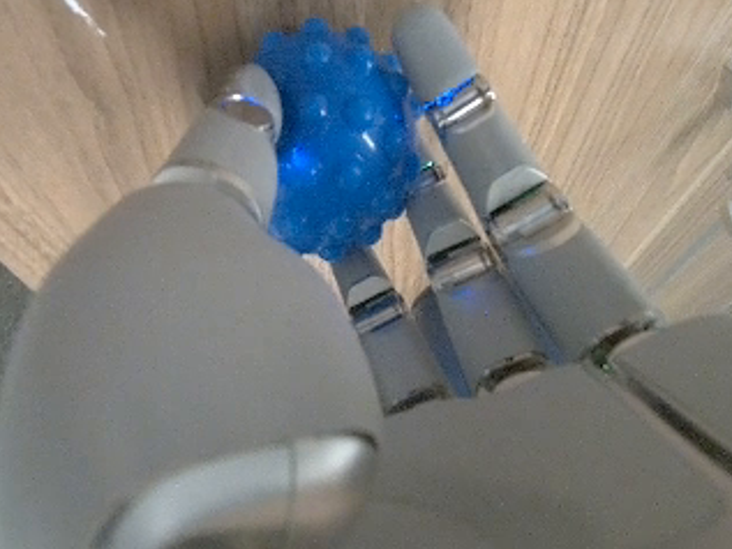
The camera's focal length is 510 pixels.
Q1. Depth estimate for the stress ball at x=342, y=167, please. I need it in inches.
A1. It's 5.1 inches away.

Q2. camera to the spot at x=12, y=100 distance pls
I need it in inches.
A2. About 5.1 inches from the camera.

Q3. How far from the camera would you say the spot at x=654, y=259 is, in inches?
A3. Its depth is about 19.3 inches.

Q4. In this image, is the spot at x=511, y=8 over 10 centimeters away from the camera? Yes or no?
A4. Yes.

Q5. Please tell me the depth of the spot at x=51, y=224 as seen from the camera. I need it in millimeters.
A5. The camera is 170 millimeters from the spot at x=51, y=224.

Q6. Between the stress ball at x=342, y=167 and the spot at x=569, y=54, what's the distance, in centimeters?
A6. Straight line: 13.3 centimeters.

